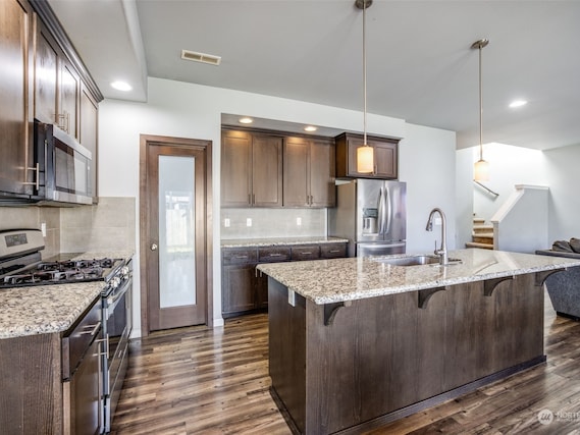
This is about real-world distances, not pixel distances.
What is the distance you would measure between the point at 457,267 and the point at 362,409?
110 cm

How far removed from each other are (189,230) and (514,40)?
3.50 metres

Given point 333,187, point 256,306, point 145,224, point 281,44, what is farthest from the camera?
point 333,187

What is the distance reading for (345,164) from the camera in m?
4.25

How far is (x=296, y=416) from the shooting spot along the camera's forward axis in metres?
1.72

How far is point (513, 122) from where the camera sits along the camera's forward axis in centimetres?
488

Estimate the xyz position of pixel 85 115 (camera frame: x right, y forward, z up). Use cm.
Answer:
(-169, 247, 84)

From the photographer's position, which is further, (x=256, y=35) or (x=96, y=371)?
(x=256, y=35)

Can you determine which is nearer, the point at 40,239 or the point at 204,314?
the point at 40,239

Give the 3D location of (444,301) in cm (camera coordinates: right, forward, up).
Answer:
(103, 201, -56)

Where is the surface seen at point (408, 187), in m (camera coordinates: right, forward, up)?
(1.90, 4.83, 0.47)

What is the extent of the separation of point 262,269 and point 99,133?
223 centimetres

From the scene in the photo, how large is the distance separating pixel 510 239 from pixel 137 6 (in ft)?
24.6

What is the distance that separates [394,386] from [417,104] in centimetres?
348

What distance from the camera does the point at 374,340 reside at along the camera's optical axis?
1769 mm

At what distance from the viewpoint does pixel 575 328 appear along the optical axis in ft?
10.7

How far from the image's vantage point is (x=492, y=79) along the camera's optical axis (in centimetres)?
329

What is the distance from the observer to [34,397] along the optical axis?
3.49ft

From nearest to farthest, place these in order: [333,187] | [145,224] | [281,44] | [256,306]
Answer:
[281,44]
[145,224]
[256,306]
[333,187]

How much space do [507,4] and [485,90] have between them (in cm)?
164

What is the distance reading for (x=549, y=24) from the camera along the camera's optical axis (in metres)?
2.35

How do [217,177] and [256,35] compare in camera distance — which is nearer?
[256,35]

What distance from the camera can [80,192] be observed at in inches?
85.2
